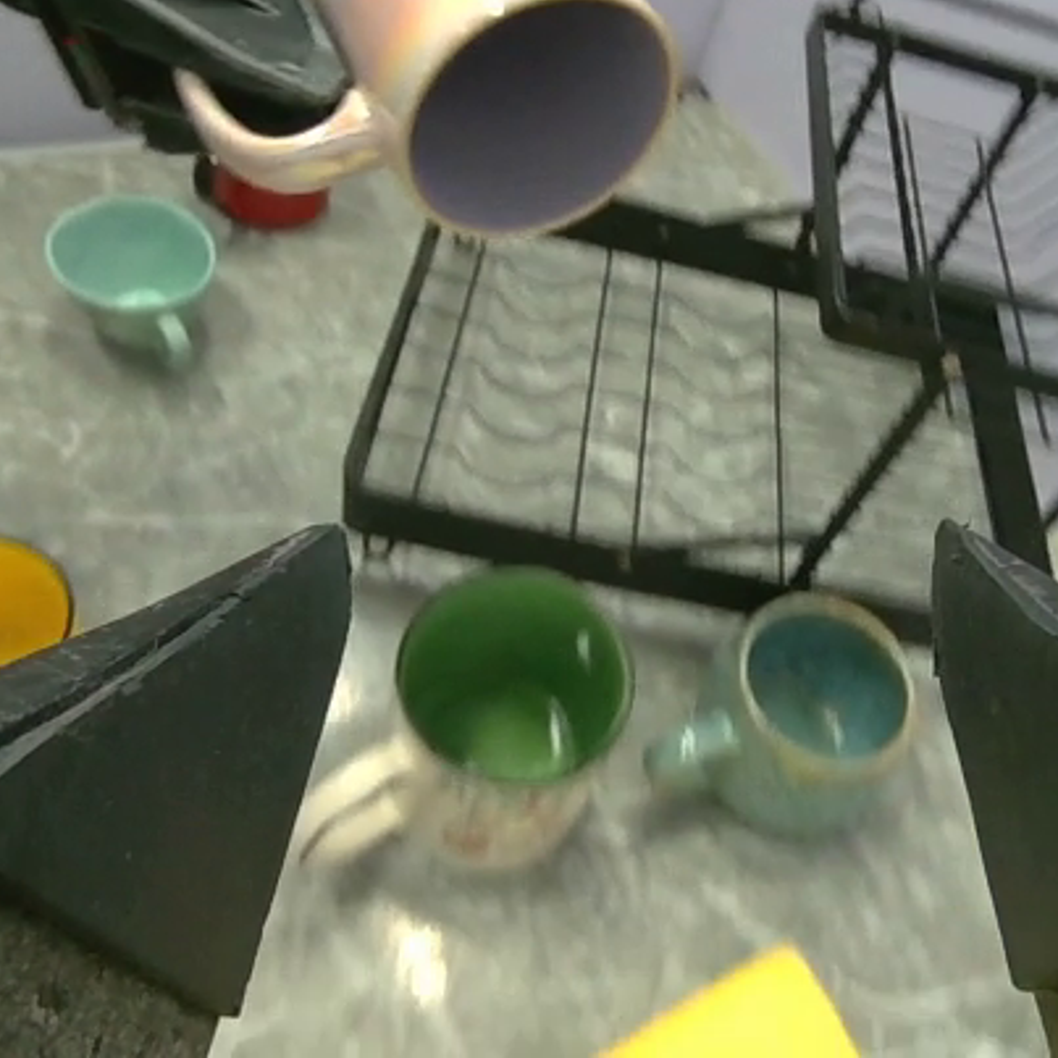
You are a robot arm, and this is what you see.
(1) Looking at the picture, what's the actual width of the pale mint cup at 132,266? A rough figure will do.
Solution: 0.09 m.
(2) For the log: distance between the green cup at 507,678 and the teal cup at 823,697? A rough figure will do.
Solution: 0.18 m.
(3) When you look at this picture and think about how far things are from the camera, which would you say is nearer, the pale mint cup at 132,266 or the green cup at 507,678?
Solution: The green cup.
